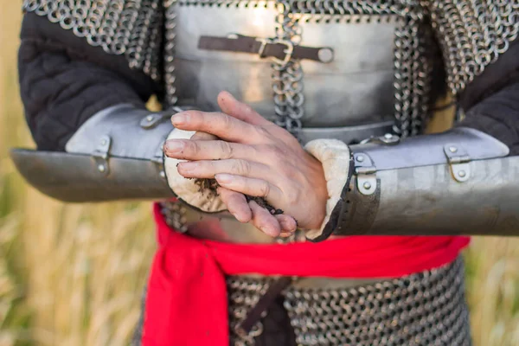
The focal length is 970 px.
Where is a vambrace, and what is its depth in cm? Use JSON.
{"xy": [429, 188], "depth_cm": 94.2}
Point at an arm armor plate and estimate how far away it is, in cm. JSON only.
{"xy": [105, 158], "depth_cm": 102.0}
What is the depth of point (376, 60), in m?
1.046
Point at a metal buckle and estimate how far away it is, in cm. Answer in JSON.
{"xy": [277, 41], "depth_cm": 103.2}
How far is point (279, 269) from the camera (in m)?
1.036
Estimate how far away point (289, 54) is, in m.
1.031
